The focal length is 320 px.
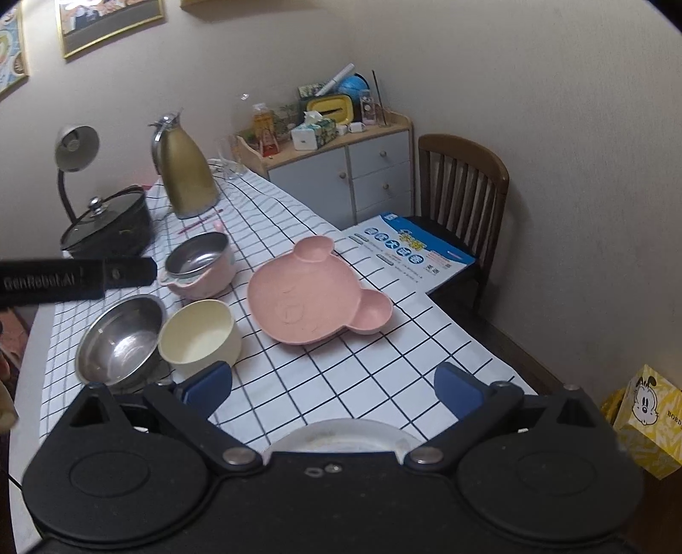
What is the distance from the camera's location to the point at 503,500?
0.040 m

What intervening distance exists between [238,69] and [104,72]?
50.4 centimetres

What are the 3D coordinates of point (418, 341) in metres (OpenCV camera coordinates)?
(0.105, 0.062, 0.385)

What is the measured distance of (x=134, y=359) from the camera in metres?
0.418

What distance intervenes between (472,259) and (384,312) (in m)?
0.662

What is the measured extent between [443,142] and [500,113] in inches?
9.53

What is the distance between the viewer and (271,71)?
977mm

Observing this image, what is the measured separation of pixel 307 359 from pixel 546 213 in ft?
2.660

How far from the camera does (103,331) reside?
0.428 metres

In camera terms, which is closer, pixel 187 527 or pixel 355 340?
pixel 187 527

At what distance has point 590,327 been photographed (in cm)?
74.8

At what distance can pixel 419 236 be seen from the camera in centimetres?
104.6

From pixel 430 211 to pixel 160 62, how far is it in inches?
45.63

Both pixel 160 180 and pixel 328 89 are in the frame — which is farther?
pixel 328 89

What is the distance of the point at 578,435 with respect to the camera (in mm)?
52

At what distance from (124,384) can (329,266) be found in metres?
0.351

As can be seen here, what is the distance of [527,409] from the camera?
0.075m

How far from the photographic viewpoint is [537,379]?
1.024 metres

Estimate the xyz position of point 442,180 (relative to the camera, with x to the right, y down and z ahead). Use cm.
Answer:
(38.4, -39.6, 104.1)

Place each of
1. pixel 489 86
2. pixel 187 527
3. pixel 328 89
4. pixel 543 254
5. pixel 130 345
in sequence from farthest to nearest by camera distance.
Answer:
1. pixel 328 89
2. pixel 543 254
3. pixel 489 86
4. pixel 130 345
5. pixel 187 527

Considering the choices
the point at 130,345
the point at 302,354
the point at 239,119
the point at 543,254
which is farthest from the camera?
the point at 239,119

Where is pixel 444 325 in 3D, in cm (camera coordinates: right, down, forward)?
(14.3, 4.5, 39.5)

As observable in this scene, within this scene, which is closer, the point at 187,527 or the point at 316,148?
the point at 187,527
